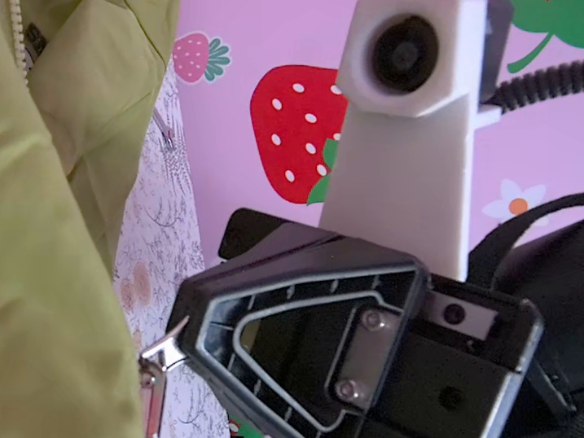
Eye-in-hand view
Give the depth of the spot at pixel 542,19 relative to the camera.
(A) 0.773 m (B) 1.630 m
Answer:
A
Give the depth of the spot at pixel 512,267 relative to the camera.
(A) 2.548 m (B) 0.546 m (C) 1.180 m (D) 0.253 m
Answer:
D
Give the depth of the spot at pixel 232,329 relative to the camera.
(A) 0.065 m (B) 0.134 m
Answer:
B
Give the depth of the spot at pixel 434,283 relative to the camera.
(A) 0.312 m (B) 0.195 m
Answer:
B
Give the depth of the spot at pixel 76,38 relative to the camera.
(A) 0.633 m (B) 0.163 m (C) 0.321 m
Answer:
C
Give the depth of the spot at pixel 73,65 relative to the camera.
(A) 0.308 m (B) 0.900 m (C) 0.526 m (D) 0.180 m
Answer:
A
